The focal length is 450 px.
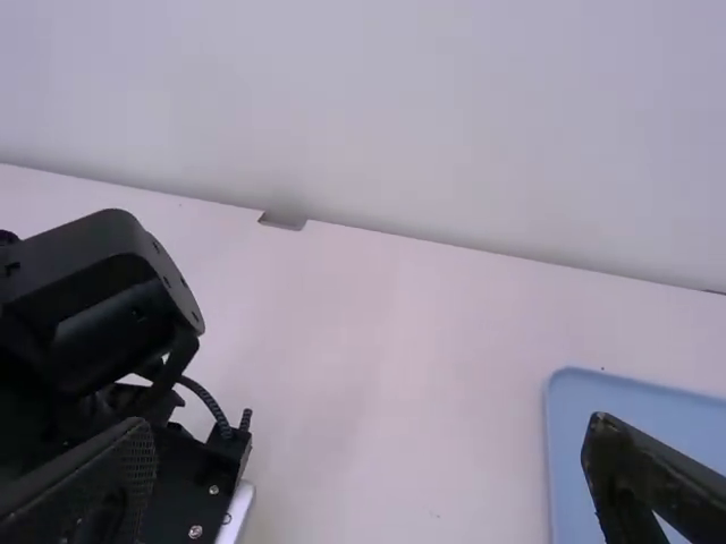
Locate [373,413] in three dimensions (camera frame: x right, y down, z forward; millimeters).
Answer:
(9, 124, 407)

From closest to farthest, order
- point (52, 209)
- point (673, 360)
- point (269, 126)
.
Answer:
point (673, 360) → point (269, 126) → point (52, 209)

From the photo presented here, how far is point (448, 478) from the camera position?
1.196ft

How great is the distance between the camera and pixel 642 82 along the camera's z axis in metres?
0.436

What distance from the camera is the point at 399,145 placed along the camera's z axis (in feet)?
1.793

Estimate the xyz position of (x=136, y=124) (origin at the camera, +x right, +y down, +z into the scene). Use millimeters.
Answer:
(-324, -218, 627)

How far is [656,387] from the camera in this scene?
43.4 centimetres

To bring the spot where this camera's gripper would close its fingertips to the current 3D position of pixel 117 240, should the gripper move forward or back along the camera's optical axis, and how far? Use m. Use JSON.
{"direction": "forward", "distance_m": 0.079}

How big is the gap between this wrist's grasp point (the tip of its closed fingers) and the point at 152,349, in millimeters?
135

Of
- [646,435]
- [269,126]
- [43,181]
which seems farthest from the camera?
[43,181]

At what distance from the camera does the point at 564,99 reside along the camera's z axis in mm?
465

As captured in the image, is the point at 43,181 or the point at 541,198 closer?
the point at 541,198

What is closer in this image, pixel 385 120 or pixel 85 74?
pixel 385 120

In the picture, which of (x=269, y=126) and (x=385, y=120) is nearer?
(x=385, y=120)

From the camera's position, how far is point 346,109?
1.751ft

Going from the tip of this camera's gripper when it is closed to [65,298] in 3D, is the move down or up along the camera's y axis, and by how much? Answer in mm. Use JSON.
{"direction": "up", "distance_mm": 27}

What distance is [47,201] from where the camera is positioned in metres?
0.633

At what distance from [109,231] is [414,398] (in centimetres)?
31.5

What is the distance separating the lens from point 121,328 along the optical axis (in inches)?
7.12

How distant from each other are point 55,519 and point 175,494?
175 millimetres

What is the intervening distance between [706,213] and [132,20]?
711 millimetres

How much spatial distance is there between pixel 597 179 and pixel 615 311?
15.5 cm

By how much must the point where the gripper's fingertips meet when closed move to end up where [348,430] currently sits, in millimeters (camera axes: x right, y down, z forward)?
(-14, 101, 299)

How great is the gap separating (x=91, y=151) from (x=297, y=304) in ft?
1.479

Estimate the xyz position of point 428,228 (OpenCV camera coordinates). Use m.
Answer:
(0.088, -0.067, 0.614)

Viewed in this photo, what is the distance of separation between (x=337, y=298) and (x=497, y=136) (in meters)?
0.261

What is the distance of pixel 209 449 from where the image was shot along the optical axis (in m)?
0.237
